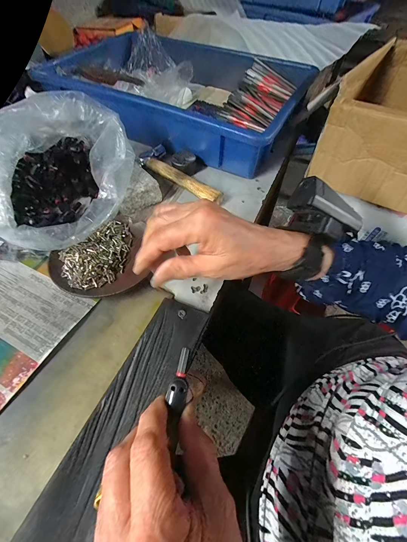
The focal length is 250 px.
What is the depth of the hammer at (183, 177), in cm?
37.2
